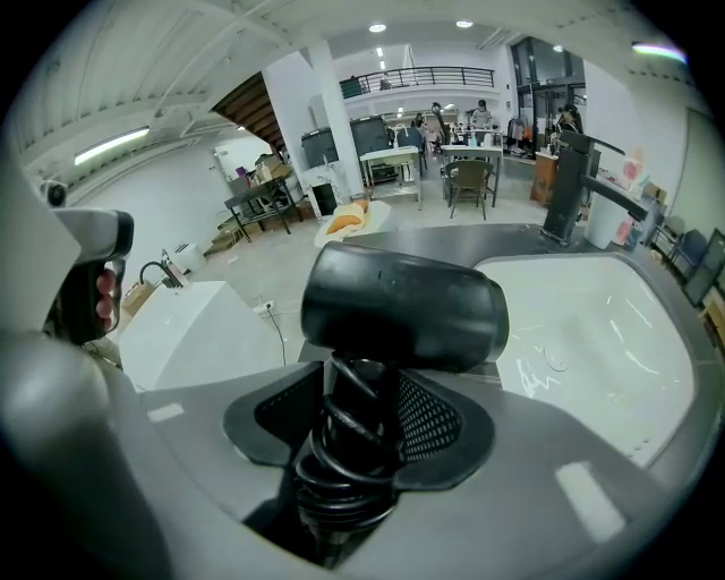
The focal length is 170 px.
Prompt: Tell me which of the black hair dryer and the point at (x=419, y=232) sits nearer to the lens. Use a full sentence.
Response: For the black hair dryer versus the point at (x=419, y=232), closer to the camera is the black hair dryer.

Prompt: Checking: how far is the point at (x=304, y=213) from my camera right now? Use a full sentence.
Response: The point at (x=304, y=213) sits 2726 mm from the camera.

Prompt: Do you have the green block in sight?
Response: No

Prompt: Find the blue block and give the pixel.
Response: There isn't a blue block in this view.

